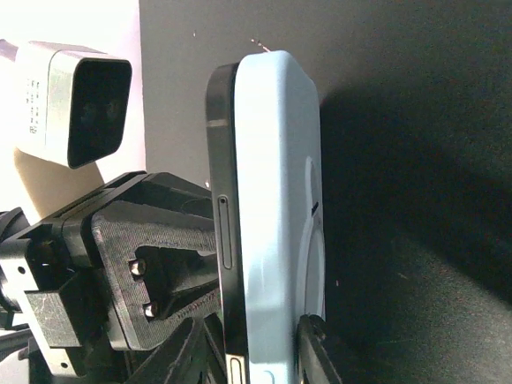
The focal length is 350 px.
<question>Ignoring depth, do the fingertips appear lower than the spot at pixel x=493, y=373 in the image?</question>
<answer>No.</answer>
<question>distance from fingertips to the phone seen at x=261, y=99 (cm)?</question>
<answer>Approximately 6.2 cm.</answer>
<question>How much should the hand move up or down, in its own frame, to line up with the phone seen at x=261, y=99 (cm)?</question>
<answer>Up: 6.0 cm.</answer>
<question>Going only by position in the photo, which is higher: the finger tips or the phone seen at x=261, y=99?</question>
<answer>The phone seen at x=261, y=99.</answer>
